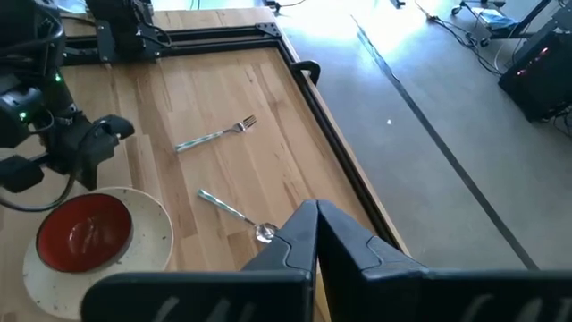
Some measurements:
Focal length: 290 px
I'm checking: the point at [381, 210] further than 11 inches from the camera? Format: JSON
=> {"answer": true}
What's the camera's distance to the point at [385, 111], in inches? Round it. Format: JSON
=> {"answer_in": 81}
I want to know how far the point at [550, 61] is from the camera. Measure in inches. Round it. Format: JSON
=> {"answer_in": 84}
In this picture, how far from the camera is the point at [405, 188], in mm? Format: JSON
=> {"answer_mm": 1729}
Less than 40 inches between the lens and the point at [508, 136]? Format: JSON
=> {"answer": false}
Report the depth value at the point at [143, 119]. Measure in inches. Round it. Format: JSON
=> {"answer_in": 24}
